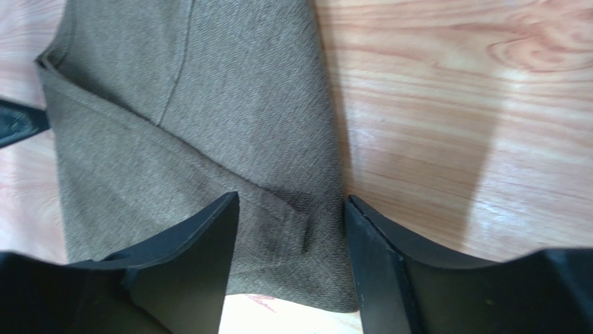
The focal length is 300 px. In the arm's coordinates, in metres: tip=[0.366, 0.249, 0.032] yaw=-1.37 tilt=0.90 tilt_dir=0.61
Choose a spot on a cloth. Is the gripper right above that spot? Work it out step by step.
Cloth: pixel (190, 112)
Where the gripper would land: (299, 197)
Gap right in the image: about -0.076 m
Gap up in the image: about 0.048 m
Image right, in the arm's axes = (cos(yaw), sin(yaw)) = (cos(-1.37), sin(-1.37)) = (0.199, -0.980)
Image up, in the arm's axes = (-sin(yaw), cos(yaw)) = (0.980, 0.199)
Move = gap right * image right + gap up * image up = -0.076 * (0.199, -0.980) + 0.048 * (0.980, 0.199) = (0.032, 0.084) m
Goal = tip + move = (0.366, 0.249) + (0.032, 0.084) = (0.398, 0.333) m
Distance to move = sqrt(0.032^2 + 0.084^2) = 0.090 m
Lined up (within 0.02 m)? 0.090 >= 0.02, so no
